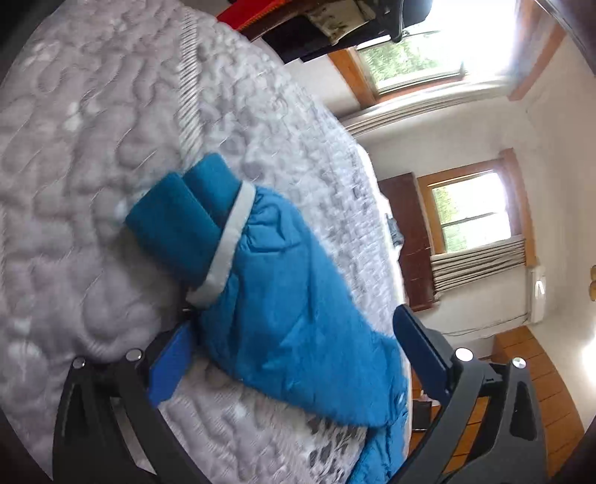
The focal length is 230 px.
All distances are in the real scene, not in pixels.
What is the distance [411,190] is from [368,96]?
1.59 meters

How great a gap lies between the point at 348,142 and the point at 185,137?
50.8 centimetres

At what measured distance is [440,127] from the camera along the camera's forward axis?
2.46m

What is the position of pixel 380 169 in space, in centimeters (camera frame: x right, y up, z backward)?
(113.6, 106.2, -298.1)

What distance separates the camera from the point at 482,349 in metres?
2.53

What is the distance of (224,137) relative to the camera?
16.1 cm

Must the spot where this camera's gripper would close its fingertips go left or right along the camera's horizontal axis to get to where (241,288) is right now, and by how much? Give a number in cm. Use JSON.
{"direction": "left", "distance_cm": 2.9}

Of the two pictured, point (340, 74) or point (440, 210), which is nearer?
point (340, 74)

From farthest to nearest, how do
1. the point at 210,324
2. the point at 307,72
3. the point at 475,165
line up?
the point at 475,165 → the point at 307,72 → the point at 210,324

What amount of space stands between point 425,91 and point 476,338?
348.1 centimetres

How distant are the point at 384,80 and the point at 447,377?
2.24 meters

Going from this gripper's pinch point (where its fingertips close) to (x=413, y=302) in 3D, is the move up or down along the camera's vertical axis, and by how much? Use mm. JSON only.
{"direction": "down", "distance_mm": 796}

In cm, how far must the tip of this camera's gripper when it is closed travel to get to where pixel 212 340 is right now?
5.4

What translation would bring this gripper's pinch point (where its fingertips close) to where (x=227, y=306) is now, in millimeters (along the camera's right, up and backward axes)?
(-36, 4, 24)

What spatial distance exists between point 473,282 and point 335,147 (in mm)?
3294

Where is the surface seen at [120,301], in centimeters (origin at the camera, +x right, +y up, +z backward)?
(-8.2, -2.6, -7.9)

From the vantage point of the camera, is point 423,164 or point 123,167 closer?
point 123,167

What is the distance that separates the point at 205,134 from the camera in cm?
14.4

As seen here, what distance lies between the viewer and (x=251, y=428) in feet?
0.40

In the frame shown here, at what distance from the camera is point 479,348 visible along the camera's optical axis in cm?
255.6

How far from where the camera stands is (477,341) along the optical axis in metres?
2.57

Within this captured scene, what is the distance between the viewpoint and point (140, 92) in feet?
0.30

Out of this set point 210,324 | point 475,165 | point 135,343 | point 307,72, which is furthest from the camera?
point 475,165

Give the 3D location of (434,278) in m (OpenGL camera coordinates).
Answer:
(1.845, -0.472, -2.747)

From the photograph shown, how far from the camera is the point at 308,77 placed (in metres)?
1.23

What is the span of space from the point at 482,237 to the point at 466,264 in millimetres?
493
